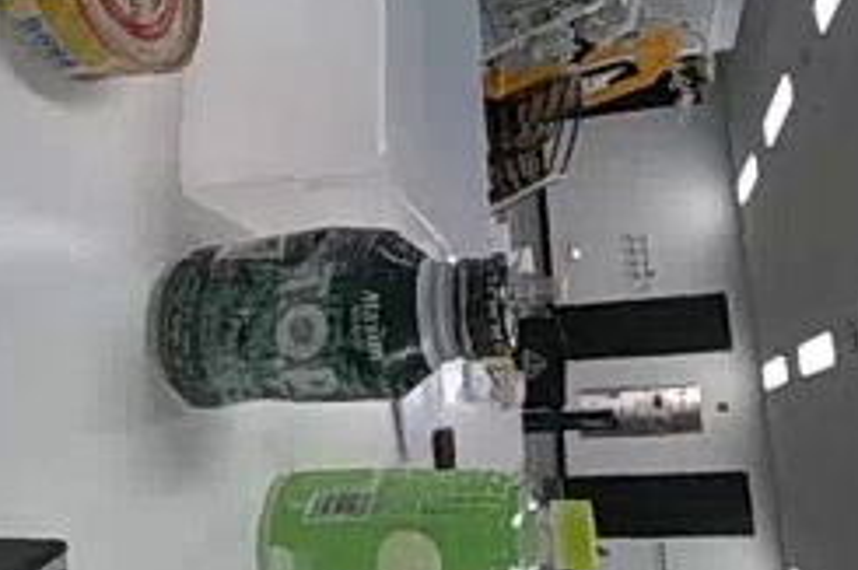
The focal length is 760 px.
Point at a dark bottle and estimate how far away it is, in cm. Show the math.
Location: (320, 316)
Endpoints: (151, 324), (504, 306)
Size in the image = √((504 − 151)² + (324 − 306)²) = 353 px
Real size ≈ 13.4 cm
Distance from the camera = focal length × real size ÷ size in the image = 760 × 13.4 ÷ 353 = 28.8 cm
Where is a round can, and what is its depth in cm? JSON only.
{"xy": [113, 26], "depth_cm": 23.3}
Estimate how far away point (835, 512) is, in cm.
630.6
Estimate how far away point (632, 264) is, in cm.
923.7
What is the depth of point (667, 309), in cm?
916.2
